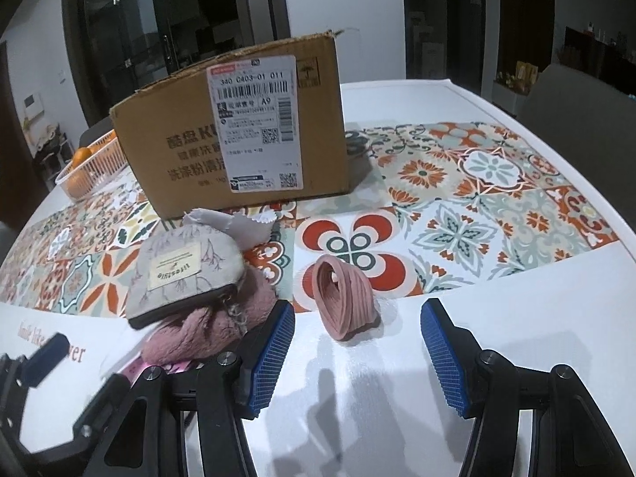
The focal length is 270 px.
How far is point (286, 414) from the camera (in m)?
0.131
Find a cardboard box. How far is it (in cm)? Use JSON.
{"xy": [165, 126], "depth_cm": 19.1}
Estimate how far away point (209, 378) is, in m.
0.064
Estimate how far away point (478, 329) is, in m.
0.161
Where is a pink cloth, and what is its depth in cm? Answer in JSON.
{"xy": [346, 303], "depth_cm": 15.0}
